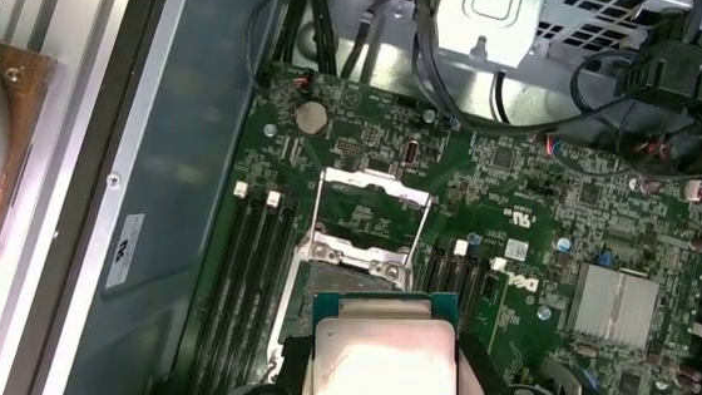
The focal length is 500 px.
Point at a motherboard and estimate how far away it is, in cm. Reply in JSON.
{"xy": [354, 203], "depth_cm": 31.1}
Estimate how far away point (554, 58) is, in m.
0.33
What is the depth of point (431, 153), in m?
0.31
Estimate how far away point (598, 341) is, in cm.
30.1
